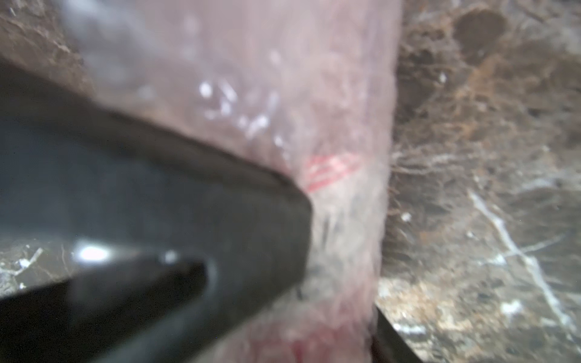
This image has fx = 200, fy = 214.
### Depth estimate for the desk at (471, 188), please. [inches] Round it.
~3 inches

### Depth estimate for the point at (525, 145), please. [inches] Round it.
~3 inches

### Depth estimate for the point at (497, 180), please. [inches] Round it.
~3 inches

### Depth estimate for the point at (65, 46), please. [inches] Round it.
~4 inches

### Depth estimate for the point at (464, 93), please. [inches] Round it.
~3 inches

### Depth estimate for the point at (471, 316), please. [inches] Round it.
~4 inches

